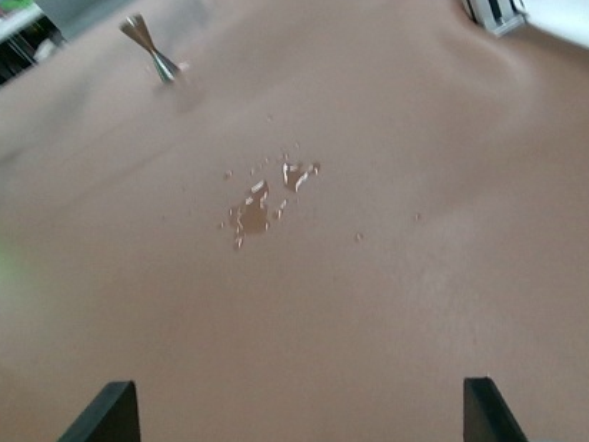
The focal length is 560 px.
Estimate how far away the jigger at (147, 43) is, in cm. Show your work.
Physical size ≈ 12.9 cm
Edge pixels: (127, 18), (174, 76)
Apparent size = sqrt((174 - 127)^2 + (76 - 18)^2) = 75 px
Distance = focal length * physical size / apparent size = 560 * 12.9 / 75 = 96.3 cm
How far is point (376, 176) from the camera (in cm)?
55.7
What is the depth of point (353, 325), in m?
0.442
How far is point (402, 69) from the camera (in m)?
0.676
